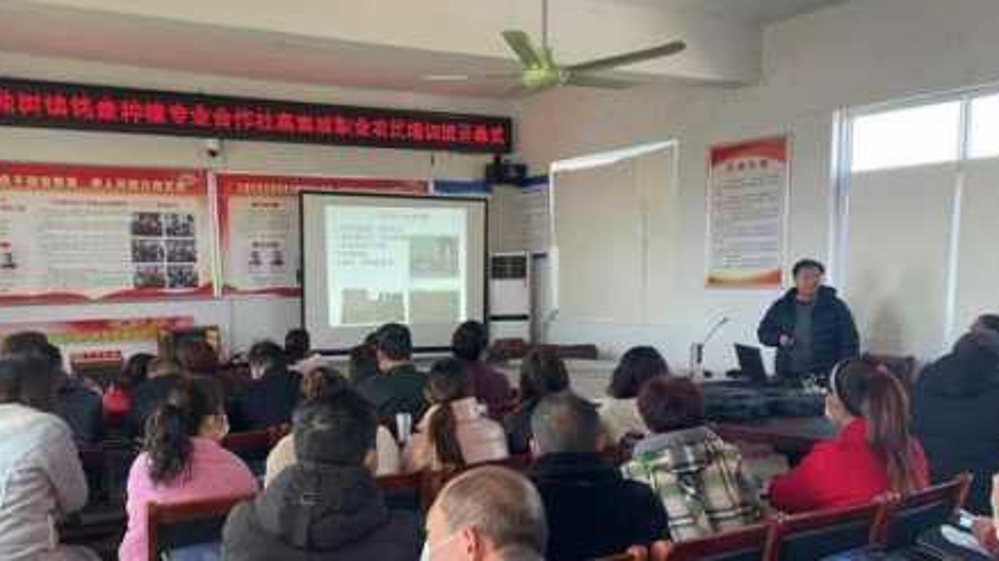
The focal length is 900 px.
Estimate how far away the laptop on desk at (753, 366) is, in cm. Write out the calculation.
Endpoints: (747, 344), (755, 384)
Physical span ≈ 24.7 cm
Span in pixels = √((755 − 747)² + (384 − 344)²) = 41 px
Depth = focal length × physical span ÷ span in pixels = 900 × 24.7 ÷ 41 = 542.2 cm
